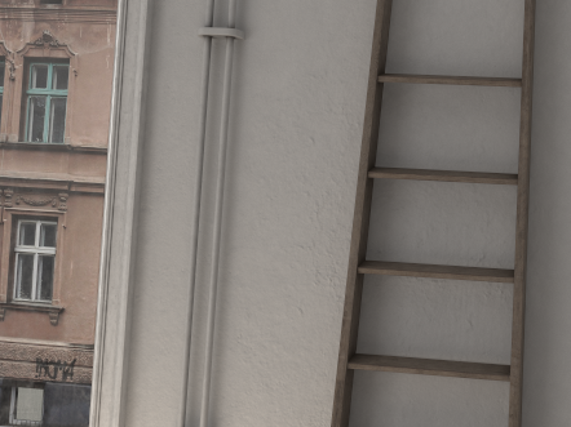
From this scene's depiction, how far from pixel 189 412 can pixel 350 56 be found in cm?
109

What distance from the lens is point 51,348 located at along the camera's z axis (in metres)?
3.95

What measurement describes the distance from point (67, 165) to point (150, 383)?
1005 mm

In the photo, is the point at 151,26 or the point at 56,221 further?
the point at 56,221

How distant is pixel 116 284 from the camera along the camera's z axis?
3.34m

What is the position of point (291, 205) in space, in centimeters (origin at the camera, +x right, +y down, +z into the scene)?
(2, -2, 322)

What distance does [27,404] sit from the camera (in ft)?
13.0

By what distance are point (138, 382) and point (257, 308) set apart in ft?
1.34

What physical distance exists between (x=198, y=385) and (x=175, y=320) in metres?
0.19

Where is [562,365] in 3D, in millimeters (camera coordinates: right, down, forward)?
(732, 402, 2962)

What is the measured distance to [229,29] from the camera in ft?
10.7

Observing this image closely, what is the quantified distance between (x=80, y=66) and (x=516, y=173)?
1.65 m

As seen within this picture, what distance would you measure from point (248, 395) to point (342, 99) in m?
0.86

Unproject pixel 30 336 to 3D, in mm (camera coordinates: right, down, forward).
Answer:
(-853, 418, 3974)

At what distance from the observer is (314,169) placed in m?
3.21

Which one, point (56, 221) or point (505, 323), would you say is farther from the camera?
point (56, 221)

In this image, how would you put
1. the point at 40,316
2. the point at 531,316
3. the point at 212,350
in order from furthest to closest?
the point at 40,316, the point at 212,350, the point at 531,316

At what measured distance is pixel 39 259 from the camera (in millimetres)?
3987

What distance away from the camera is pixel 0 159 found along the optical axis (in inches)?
160

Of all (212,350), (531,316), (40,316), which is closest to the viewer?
(531,316)

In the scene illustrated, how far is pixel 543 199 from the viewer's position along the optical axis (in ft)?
9.90

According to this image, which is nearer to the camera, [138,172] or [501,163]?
[501,163]

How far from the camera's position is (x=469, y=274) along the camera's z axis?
2963 millimetres
